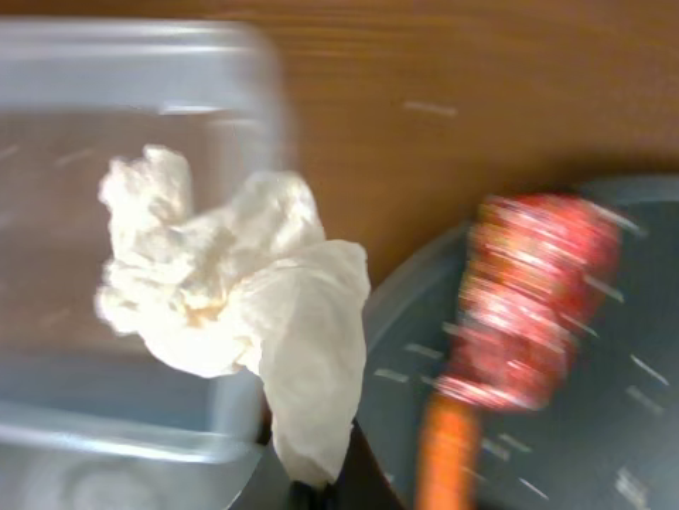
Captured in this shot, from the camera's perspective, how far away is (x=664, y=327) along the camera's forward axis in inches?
10.08

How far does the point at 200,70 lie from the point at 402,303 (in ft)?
0.626

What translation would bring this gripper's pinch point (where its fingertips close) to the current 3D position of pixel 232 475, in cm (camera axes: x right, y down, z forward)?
(-6.7, 11.3, 20.8)

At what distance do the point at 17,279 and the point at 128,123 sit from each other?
0.138 meters

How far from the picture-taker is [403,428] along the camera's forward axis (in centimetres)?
28.2

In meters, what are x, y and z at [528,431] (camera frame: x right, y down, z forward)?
(0.110, 0.103, 0.272)

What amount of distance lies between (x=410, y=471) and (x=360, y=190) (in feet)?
0.574

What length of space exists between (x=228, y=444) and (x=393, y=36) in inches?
10.85

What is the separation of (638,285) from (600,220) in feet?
0.140

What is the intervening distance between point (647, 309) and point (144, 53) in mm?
335

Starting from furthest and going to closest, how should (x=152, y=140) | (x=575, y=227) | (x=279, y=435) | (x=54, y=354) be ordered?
(x=54, y=354), (x=152, y=140), (x=575, y=227), (x=279, y=435)

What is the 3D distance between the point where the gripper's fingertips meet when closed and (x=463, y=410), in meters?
0.189

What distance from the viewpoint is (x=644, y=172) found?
0.836 ft

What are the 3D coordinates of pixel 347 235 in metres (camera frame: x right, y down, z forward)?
(0.004, -0.012, 0.280)

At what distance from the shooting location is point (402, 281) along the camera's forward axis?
26.9cm

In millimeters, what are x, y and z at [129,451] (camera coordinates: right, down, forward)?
(-146, 136, 312)

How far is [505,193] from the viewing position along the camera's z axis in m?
0.266

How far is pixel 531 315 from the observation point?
25.0 centimetres

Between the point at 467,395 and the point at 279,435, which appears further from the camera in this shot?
the point at 467,395

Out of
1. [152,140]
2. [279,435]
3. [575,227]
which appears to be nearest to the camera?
[279,435]

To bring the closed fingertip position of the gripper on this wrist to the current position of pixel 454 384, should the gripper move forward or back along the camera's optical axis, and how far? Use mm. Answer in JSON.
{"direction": "forward", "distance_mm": 161}

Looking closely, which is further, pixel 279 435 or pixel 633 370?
pixel 633 370

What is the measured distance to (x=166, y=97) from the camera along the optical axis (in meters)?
0.286

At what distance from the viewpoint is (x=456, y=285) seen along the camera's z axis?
0.268 m

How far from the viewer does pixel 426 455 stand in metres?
0.277

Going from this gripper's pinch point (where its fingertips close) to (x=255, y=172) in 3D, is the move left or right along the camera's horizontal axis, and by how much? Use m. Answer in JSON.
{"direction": "left", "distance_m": 0.048}

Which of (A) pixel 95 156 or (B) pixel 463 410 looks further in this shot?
(A) pixel 95 156
